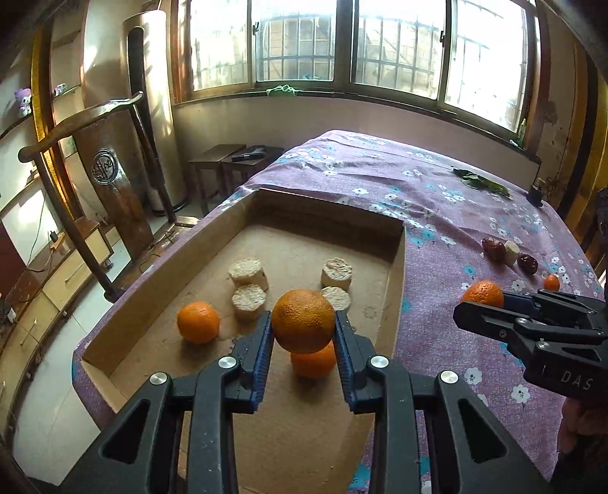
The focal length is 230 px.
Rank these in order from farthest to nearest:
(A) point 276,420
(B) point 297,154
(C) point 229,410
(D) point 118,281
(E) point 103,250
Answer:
(E) point 103,250
(D) point 118,281
(B) point 297,154
(A) point 276,420
(C) point 229,410

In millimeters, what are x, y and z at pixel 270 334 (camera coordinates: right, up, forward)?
(-15, -36, 101)

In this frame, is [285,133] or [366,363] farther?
[285,133]

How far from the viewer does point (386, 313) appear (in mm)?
198

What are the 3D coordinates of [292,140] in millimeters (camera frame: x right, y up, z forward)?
(-72, 764, 1399)

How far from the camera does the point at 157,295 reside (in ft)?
0.617

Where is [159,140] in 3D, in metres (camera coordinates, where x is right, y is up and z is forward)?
(-1.056, 0.854, 1.318)

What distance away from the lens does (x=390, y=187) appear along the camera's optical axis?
0.413 metres

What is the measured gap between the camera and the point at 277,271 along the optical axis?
0.242m

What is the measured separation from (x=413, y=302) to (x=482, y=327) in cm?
11.5

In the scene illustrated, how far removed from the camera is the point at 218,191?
4.984 feet

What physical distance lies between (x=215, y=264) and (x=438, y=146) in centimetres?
137.8

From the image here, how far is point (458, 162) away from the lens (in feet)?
1.934

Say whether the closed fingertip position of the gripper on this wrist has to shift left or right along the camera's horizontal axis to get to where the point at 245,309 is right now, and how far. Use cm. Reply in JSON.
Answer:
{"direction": "left", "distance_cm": 4.7}

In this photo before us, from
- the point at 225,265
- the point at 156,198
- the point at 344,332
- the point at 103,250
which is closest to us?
the point at 344,332

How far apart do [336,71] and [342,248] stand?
1436mm

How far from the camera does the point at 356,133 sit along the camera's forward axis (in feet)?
2.296

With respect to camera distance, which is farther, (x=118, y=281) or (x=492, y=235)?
(x=118, y=281)

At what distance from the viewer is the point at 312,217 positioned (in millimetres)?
302

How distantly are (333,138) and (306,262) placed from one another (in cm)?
52.1

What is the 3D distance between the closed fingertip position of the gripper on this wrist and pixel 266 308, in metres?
0.082

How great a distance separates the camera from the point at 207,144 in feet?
5.239

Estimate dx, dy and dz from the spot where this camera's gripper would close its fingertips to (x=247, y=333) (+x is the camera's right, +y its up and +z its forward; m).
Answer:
(-0.047, -0.030, 0.052)

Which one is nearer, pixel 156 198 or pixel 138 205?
pixel 138 205

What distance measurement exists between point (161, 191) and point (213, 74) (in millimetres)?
1440

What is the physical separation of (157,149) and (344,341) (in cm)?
186.4

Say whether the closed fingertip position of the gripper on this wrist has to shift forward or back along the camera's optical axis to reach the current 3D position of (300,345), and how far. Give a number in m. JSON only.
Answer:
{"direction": "back", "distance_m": 0.029}
